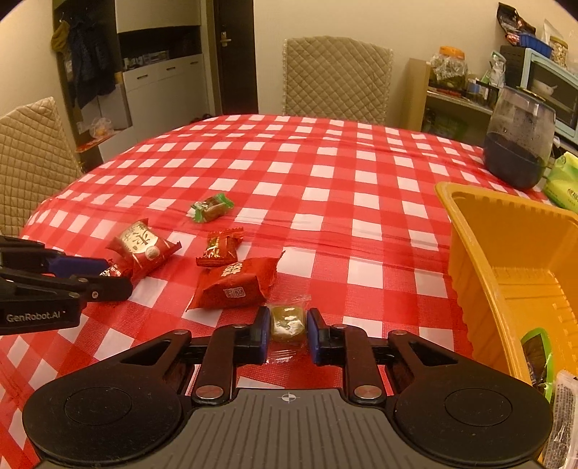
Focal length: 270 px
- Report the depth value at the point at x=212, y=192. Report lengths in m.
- 0.295 metres.
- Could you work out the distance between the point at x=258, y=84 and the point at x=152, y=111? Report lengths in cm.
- 135.3 centimetres.
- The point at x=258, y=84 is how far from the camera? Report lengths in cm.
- 118.4 centimetres.
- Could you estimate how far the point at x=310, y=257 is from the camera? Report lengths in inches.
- 8.5 inches.
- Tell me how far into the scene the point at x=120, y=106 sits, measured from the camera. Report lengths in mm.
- 1624 millimetres.
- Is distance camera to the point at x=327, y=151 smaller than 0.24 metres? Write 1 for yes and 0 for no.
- 0
